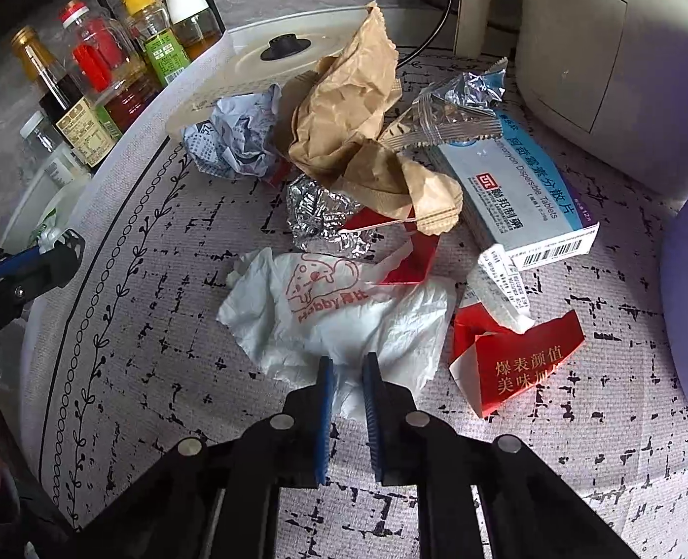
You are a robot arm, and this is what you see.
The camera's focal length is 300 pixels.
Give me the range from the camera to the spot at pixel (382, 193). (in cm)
About 10 cm from the camera.
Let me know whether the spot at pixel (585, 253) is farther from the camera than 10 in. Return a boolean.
false
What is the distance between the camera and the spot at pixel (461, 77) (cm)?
15 cm, roughly.
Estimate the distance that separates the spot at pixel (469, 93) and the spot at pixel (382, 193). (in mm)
~118 mm
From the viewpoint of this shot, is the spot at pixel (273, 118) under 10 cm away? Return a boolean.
false
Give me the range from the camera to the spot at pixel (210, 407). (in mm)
Approximately 130 mm.
